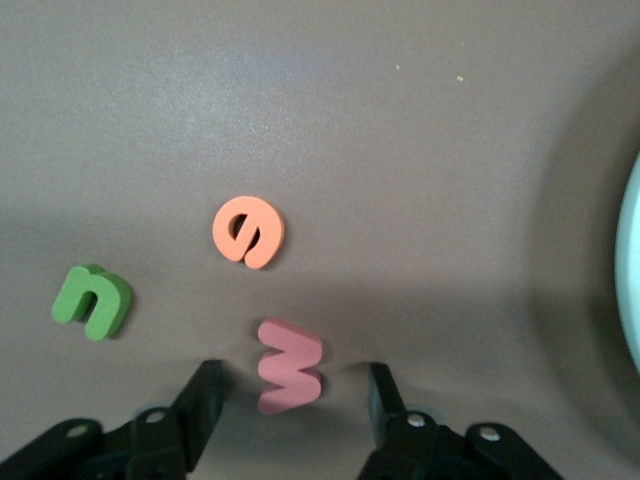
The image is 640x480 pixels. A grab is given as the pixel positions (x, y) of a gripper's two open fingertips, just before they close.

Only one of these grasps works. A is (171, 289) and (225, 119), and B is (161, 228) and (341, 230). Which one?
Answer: B

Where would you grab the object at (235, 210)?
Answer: [[243, 169], [258, 293]]

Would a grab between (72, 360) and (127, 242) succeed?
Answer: Yes

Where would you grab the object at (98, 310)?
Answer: [[46, 272], [148, 329]]

